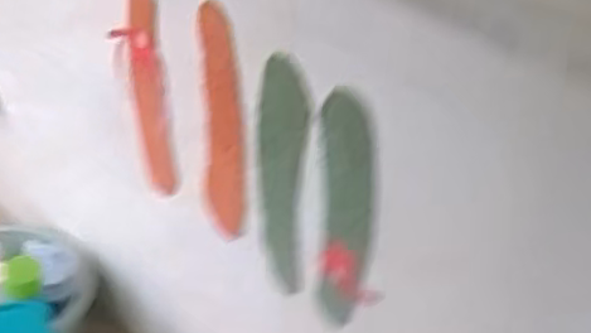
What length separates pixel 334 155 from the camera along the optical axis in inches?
35.34

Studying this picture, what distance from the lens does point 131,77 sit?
3.913 ft

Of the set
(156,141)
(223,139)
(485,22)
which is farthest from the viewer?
(156,141)

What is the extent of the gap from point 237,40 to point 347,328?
39.8cm

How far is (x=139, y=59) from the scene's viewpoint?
116.1cm

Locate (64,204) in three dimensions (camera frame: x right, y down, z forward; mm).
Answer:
(-518, 87, 1821)

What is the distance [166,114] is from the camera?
1.164 metres

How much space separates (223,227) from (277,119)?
10.92 inches

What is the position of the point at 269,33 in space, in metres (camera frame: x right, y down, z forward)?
(-0.030, -0.152, 0.912)

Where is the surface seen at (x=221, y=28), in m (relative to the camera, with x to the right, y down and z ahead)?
(-0.089, -0.167, 0.971)

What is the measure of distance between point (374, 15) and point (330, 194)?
0.237 m

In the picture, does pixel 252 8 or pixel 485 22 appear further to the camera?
pixel 252 8

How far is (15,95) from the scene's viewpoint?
6.212 ft

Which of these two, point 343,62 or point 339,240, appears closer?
point 343,62

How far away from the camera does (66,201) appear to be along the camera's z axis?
1.826 metres

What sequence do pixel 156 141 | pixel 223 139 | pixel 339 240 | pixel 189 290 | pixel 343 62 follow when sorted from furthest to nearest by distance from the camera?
pixel 189 290, pixel 156 141, pixel 223 139, pixel 339 240, pixel 343 62

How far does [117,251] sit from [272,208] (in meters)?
0.768

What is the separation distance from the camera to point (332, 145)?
89.2 cm

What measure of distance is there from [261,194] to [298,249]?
92 mm

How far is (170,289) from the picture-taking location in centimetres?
139.9

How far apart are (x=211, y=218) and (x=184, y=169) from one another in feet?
0.272

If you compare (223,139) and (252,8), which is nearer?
(252,8)

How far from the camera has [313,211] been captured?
97.0 cm
